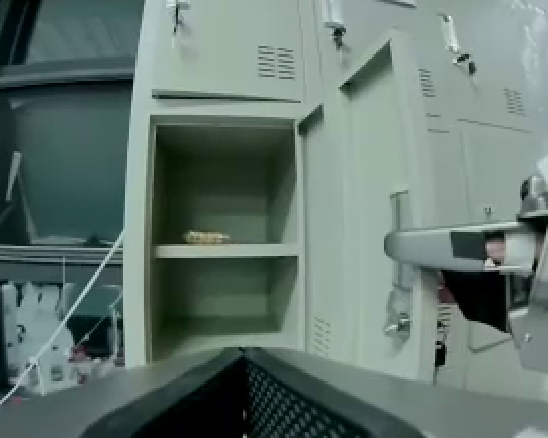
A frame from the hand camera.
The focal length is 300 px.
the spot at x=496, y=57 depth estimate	609 mm.
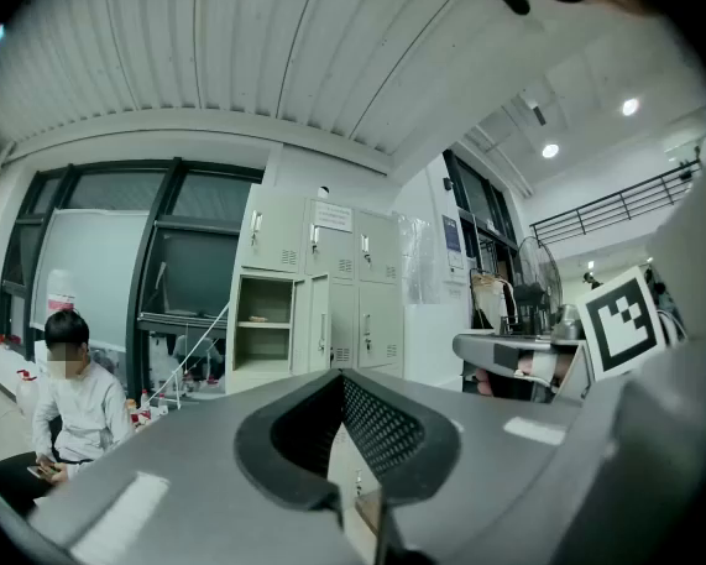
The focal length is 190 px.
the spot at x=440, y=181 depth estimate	2415 mm.
